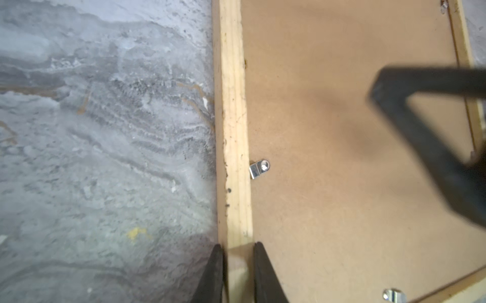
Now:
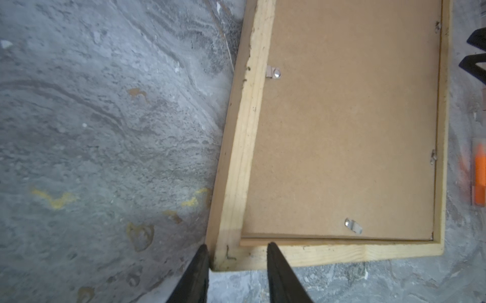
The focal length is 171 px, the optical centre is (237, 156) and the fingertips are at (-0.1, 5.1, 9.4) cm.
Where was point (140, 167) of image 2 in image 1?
out of view
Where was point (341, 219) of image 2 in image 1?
[378, 293]
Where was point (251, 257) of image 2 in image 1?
out of view
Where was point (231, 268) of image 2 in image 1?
out of view
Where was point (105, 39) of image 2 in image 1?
[96, 190]
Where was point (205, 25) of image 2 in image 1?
[195, 127]
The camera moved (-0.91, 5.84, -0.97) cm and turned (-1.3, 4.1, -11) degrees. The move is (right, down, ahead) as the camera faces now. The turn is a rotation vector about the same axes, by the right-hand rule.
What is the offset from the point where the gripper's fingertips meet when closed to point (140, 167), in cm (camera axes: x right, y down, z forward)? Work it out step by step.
Same point in image 1: out of view, so can't triangulate
Depth by eye: about 9.7 cm
Right of the camera = (x - centre x) * depth / focal length = (140 - 237) * 9.7 / 171 = -5.5 cm
Down from the camera = (y - centre y) * depth / focal length = (167 - 156) * 9.7 / 171 = 0.6 cm
From the fingertips = (right, down, depth) - fingertips = (-5.5, 0.6, 9.7) - (-0.1, 5.1, 9.4) = (-5.4, -4.5, 0.3) cm
Between the fingers? no
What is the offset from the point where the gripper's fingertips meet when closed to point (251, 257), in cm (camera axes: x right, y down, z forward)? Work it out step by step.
Same point in image 1: out of view, so can't triangulate
Depth by eye: about 10.1 cm
Right of the camera: about 0.8 cm
Down from the camera: about 5.6 cm
From the fingertips = (right, down, depth) - fingertips = (0.8, 5.6, 10.1) - (-0.1, 5.1, 9.4) = (0.9, 0.5, 0.7) cm
Between the fingers? yes
